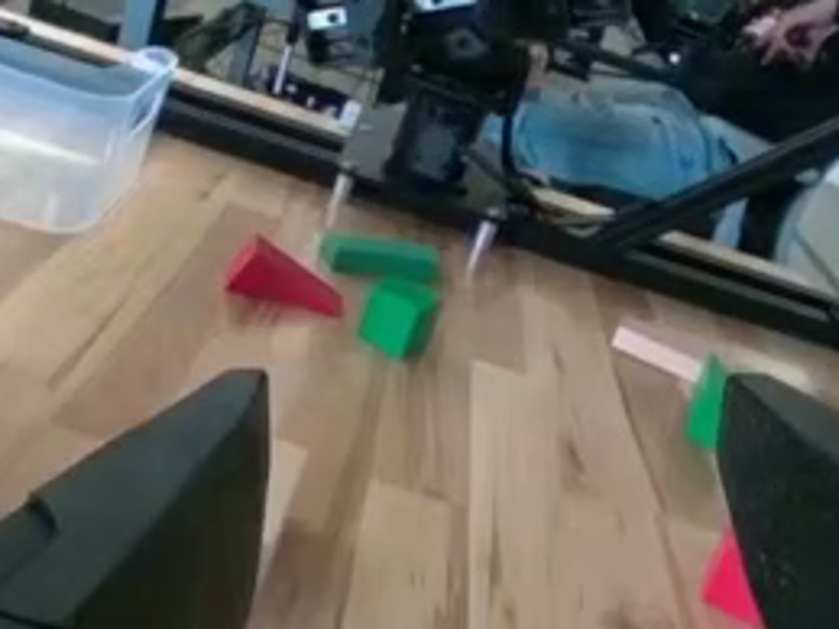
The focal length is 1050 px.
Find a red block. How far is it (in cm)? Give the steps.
Position in the image: (264, 277)
Edge pixels: (233, 263), (328, 283)
Size in pixels = sqrt((328 - 233)^2 + (283 - 263)^2) = 97 px
Actual size ≈ 5.3 cm
Distance = focal length * actual size / size in pixels = 1050 * 5.3 / 97 = 57.4 cm
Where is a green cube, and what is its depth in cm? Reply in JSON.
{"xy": [400, 309], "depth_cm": 55.2}
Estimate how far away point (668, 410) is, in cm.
59.8
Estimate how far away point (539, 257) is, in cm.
76.6
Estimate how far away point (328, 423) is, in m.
0.470
